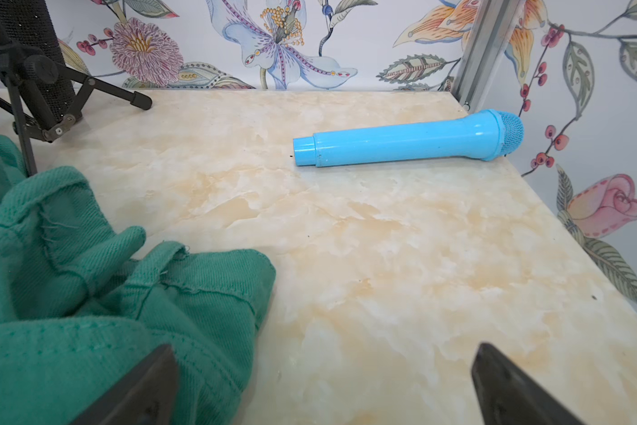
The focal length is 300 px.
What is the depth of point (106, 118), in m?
0.340
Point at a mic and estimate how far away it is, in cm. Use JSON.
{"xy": [485, 134], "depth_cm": 29.7}
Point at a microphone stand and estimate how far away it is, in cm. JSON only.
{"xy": [16, 63], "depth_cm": 24.2}
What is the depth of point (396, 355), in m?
0.181
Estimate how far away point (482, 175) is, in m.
0.306
